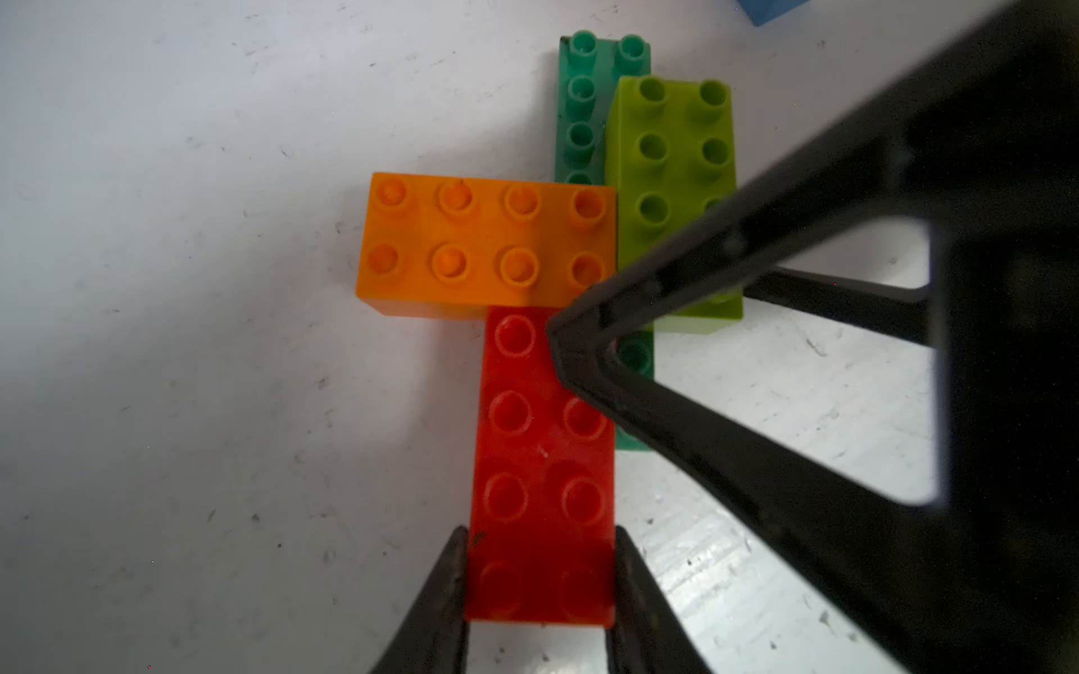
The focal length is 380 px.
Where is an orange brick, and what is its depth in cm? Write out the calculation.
Position in the image: (485, 245)
Opposite edges: (362, 242), (615, 257)
Size in pixels = √((615 - 362)² + (257 - 242)²) = 253 px
Physical size ≈ 6.3 cm
Depth = focal length · physical size / size in pixels = 380 · 6.3 / 253 = 9.5 cm
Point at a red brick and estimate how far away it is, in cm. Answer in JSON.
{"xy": [543, 467], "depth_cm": 8.5}
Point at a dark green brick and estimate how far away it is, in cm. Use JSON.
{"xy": [577, 117], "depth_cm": 12.3}
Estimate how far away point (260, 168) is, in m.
0.134
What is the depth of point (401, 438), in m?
0.121
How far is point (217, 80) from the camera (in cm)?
13.9
